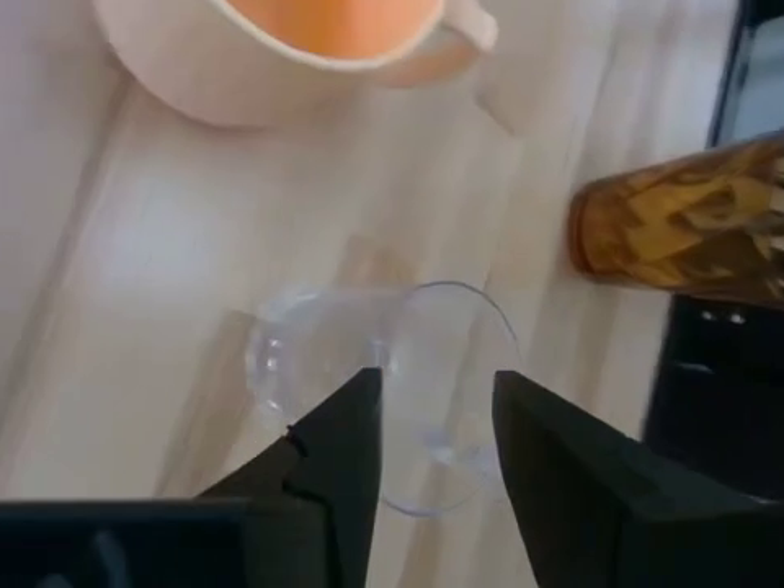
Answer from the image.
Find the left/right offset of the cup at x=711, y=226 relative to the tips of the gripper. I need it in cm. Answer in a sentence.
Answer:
For the fingers to line up with the cup at x=711, y=226, the hand should shift 13.9 centimeters to the right.
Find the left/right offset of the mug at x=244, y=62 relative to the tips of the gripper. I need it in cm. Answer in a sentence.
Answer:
For the fingers to line up with the mug, the hand should shift 4.7 centimeters to the left.
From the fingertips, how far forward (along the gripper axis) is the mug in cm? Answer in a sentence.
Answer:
The mug lies ahead of the gripper tips, along the gripper axis, by 4.8 centimeters.
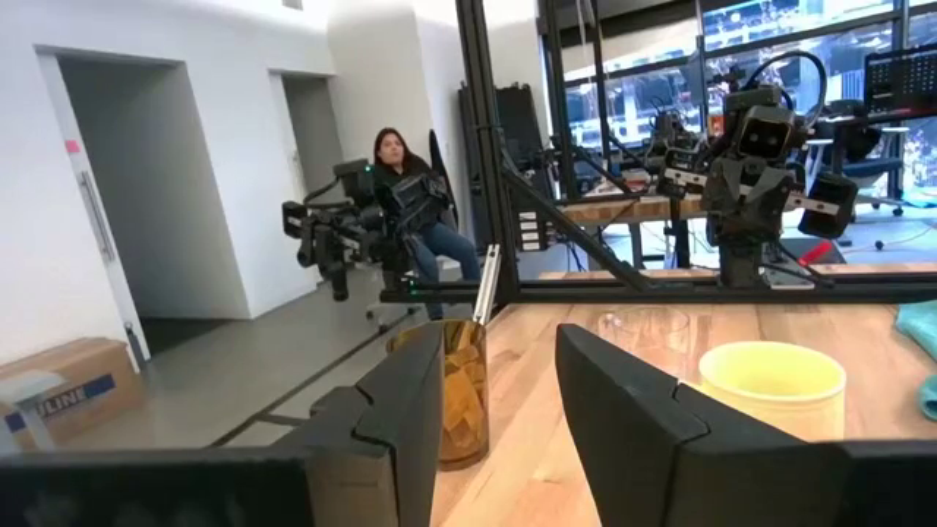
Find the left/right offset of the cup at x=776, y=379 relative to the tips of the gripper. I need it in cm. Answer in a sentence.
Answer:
For the fingers to line up with the cup at x=776, y=379, the hand should shift 22.1 centimeters to the right.
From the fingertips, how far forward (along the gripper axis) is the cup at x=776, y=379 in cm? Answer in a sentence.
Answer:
The cup at x=776, y=379 lies ahead of the gripper tips, along the gripper axis, by 20.6 centimeters.
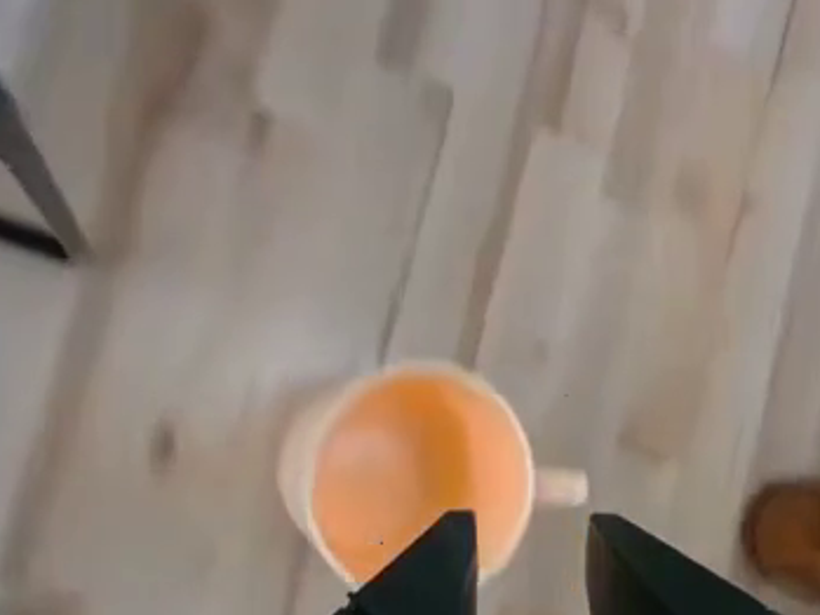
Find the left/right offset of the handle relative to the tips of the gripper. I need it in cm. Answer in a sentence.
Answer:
For the fingers to line up with the handle, the hand should shift 2.8 centimeters to the right.
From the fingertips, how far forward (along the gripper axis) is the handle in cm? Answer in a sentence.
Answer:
The handle lies ahead of the gripper tips, along the gripper axis, by 18.3 centimeters.
